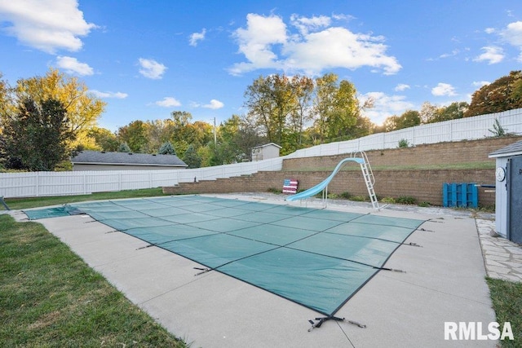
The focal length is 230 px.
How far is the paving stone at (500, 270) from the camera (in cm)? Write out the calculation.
Edges: (488, 268), (509, 271)
Physical size ≈ 25.3 cm
Size in the image = sqrt((509 - 488)^2 + (271 - 268)^2) = 21 px
Depth = focal length * physical size / size in the image = 230 * 25.3 / 21 = 277.1 cm
